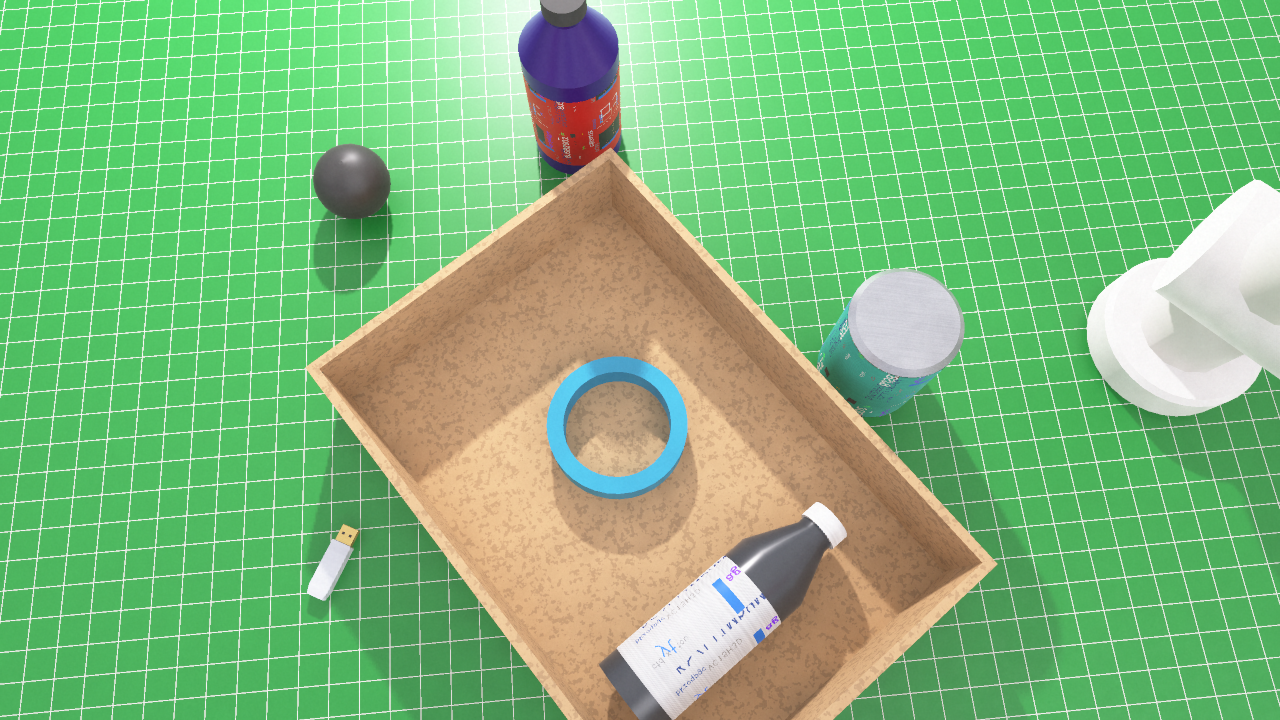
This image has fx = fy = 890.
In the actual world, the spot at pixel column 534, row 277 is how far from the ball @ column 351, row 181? 15.1 centimetres
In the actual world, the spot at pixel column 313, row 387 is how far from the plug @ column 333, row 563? 13.3 centimetres
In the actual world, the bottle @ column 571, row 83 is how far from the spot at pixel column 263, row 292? 29.0 centimetres
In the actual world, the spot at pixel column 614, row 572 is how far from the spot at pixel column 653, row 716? 10.6 centimetres
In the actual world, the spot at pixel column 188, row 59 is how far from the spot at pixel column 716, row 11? 44.9 centimetres
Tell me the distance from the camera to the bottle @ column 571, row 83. 60.1 centimetres
